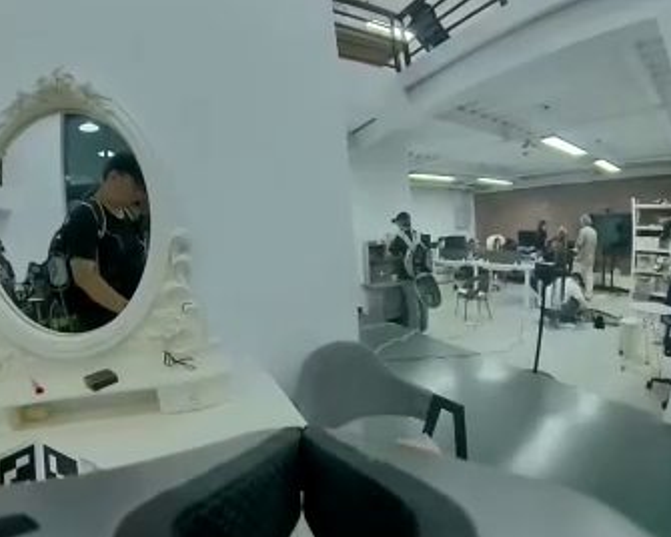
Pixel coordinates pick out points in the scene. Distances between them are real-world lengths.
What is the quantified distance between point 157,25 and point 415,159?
192.17 inches

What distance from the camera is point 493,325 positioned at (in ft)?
13.064

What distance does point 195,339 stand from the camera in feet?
2.363

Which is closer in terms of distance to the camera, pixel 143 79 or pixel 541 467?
pixel 143 79

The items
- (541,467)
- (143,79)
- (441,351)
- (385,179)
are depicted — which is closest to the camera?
(143,79)

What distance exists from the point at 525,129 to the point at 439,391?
3829 mm

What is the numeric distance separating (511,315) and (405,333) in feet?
6.774

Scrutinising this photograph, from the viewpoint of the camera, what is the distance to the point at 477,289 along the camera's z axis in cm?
482.9

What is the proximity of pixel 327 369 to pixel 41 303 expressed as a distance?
32.85 inches

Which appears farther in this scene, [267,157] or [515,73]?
[515,73]

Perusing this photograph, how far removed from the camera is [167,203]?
0.680 metres

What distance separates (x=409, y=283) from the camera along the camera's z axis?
13.513 ft

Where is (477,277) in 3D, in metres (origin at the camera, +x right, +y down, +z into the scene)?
(2.408, 0.138, 4.930)

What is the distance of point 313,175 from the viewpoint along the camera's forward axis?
0.898 metres

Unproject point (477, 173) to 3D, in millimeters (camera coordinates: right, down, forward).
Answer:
(2614, -1745, 5246)

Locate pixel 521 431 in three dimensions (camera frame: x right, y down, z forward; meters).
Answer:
(1.161, 0.978, 1.576)

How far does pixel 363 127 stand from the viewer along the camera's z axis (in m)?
3.792

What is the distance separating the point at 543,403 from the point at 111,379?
2471 millimetres

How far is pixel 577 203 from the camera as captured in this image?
15.424 feet

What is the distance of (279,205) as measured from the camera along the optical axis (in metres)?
0.844

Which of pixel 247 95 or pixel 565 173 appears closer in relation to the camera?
pixel 247 95

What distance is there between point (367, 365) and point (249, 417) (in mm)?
466

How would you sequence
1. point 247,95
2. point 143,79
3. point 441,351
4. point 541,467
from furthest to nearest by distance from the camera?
point 441,351
point 541,467
point 247,95
point 143,79
